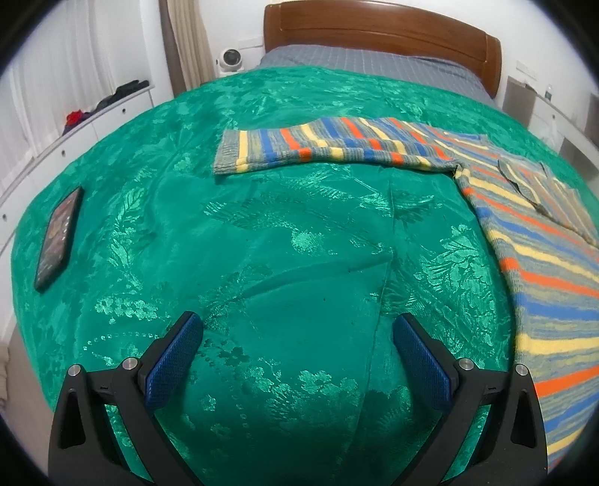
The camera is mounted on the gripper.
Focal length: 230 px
Based on this photo, what's the distance between the spot at pixel (361, 143) and the spot at pixel (303, 62)?
[A] 0.38 metres [B] 0.67 metres [C] 1.19 metres
C
Order the spot at pixel (471, 135) and the spot at pixel (303, 62) by distance to the camera: which is closest?
[A] the spot at pixel (471, 135) [B] the spot at pixel (303, 62)
A
Tell me the distance from the viewpoint to the spot at pixel (373, 145).
[A] 0.20 metres [B] 0.32 metres
A
Depth comparison between the spot at pixel (250, 247) and the spot at pixel (461, 131): which is farther?
[A] the spot at pixel (461, 131) [B] the spot at pixel (250, 247)
A
Is the spot at pixel (361, 143) in front of the spot at pixel (182, 66), as seen from the camera?
[A] Yes [B] No
A
